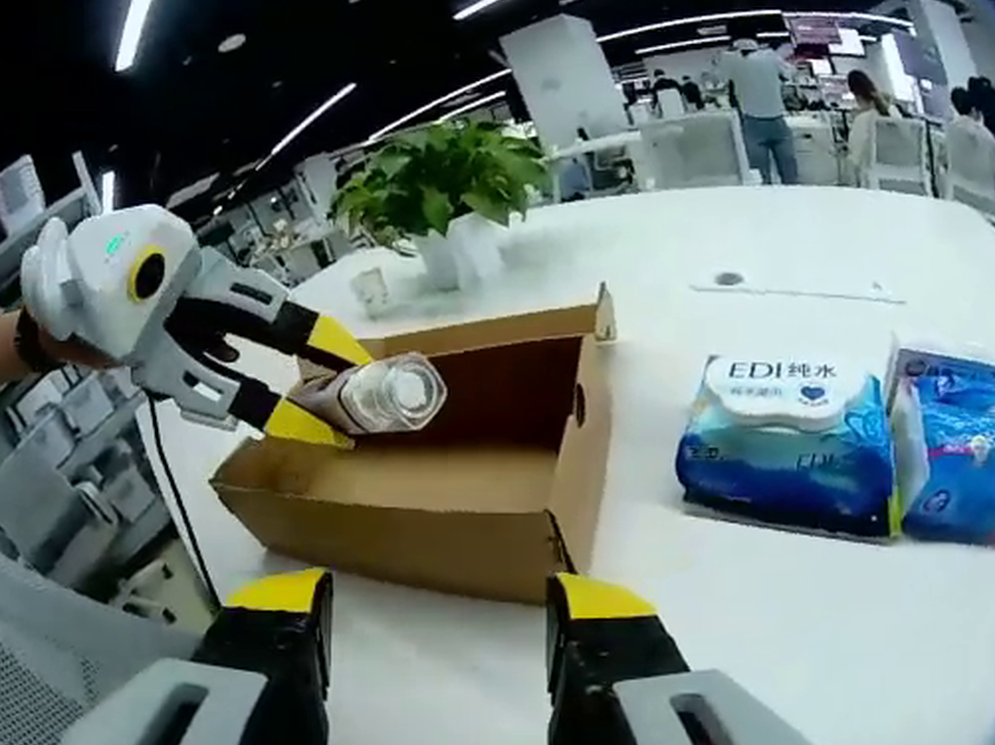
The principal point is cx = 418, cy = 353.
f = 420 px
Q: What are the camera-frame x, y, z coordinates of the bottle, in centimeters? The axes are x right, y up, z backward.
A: (-1.7, -0.4, -17.4)
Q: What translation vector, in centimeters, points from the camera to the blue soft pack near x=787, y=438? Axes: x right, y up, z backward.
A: (18.9, -3.0, -16.8)
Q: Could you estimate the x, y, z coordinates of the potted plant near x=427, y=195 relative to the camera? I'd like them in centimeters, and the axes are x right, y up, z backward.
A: (-1.8, 28.5, -59.0)
